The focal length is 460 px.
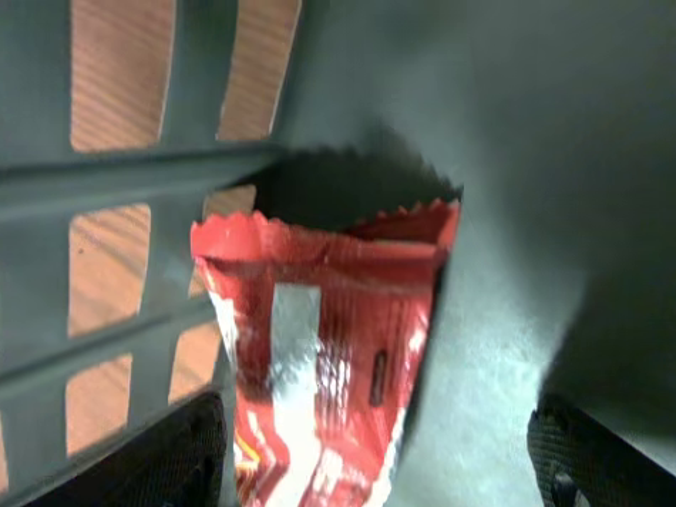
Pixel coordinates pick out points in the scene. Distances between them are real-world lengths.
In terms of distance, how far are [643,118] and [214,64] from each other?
70mm

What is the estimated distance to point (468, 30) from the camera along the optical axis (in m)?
0.078

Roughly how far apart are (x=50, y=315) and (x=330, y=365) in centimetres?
5.2

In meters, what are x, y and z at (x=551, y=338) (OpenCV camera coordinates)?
(0.042, 0.017, 0.088)

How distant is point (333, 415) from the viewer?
0.343 feet

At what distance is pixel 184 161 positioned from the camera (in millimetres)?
82

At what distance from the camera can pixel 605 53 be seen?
6.9 cm

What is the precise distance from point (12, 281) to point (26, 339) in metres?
0.013

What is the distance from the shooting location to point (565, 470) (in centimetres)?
7.5

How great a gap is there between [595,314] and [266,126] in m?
0.073

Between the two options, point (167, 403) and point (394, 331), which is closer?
point (394, 331)

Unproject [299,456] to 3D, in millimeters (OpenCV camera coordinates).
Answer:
(-10, 51, 118)

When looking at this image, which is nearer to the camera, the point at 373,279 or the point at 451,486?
the point at 373,279

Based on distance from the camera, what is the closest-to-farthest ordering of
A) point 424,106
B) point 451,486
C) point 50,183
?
point 50,183 → point 424,106 → point 451,486

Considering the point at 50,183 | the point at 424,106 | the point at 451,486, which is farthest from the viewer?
the point at 451,486

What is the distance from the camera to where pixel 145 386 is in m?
0.110

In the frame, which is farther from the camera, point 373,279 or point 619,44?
point 373,279

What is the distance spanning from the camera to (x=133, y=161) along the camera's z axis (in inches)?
2.93

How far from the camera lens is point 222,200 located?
0.305ft

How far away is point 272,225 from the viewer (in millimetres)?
89

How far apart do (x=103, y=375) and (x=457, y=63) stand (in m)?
0.092

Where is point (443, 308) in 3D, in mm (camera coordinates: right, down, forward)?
(23, 12, 99)
